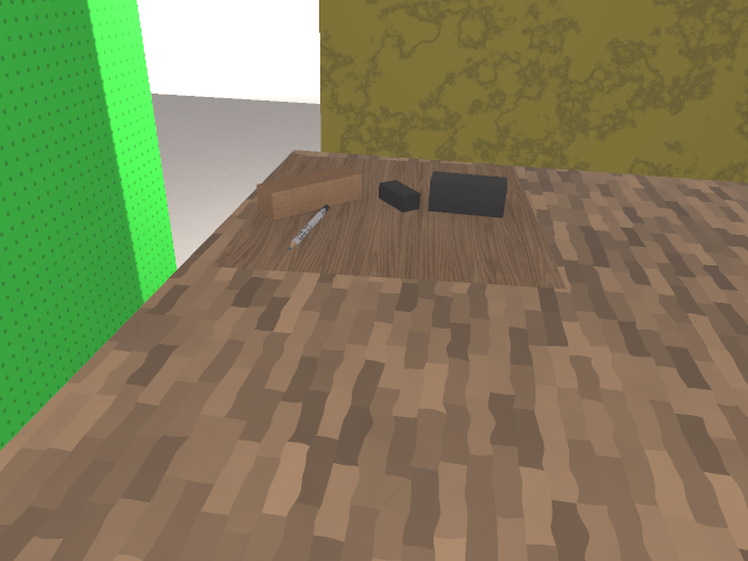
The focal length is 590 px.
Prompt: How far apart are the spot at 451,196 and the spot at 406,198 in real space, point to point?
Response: 0.066 m

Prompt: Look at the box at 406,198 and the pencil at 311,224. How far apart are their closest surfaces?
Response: 0.091 m

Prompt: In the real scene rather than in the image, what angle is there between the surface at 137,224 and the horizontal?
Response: 90°

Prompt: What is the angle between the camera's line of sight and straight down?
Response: 61°

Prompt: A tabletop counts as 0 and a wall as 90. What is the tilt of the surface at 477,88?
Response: 90°

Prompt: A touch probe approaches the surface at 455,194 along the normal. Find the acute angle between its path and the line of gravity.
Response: 90°

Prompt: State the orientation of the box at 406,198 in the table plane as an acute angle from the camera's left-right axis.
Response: 59°

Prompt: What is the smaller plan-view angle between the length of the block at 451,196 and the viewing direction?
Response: 80°

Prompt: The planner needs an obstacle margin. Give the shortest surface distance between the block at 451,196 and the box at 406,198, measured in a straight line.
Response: 0.013 m

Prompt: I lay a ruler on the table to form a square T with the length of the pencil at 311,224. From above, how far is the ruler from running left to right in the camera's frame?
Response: 13°

